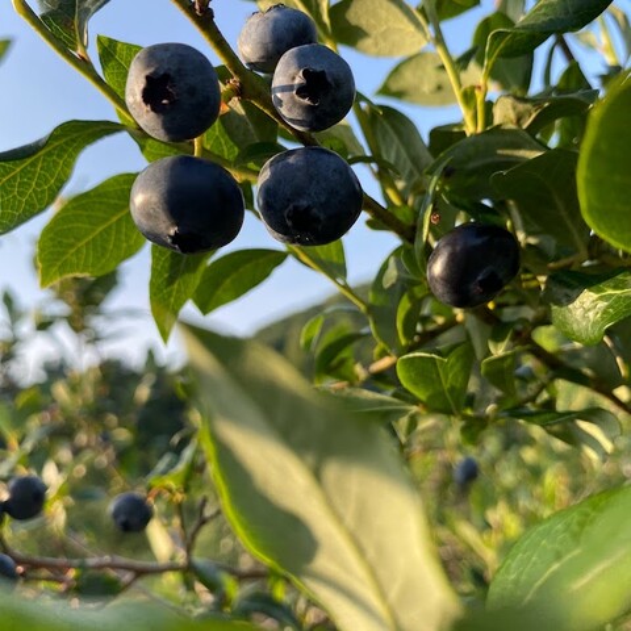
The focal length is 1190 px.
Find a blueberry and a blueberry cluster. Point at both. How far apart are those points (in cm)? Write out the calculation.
Blueberry: at (187, 204), depth ≈ 17.0 cm
Blueberry cluster: at (283, 180), depth ≈ 17.2 cm
Offset across the image ≈ 1.4 cm
Depth offset = 17.2 - 17.0 = 0.2 cm
Total distance = √(offset across the image² + depth offset²) = √(1.4² + 0.2²) = 1.4 cm
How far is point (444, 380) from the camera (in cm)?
20.1
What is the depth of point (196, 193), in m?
0.17
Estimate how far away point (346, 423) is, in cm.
10.5
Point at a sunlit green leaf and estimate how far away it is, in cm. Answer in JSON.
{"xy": [90, 233], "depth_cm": 20.5}
